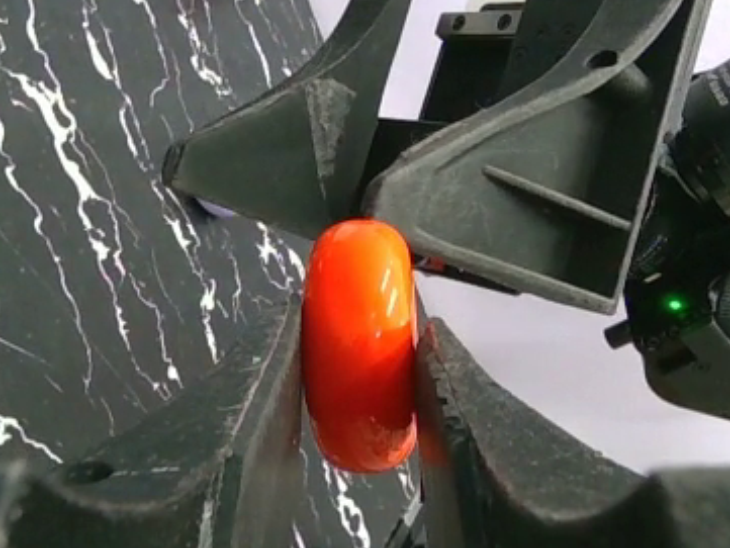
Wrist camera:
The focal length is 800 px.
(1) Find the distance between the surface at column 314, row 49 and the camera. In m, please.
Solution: Roughly 0.692 m
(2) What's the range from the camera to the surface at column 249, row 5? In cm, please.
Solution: Roughly 59.6 cm
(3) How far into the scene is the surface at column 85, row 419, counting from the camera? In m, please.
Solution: Roughly 0.328 m
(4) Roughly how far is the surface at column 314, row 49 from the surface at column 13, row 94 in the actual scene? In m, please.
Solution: Roughly 0.385 m
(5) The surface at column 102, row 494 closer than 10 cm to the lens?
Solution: Yes
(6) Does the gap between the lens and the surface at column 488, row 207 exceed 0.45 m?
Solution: No
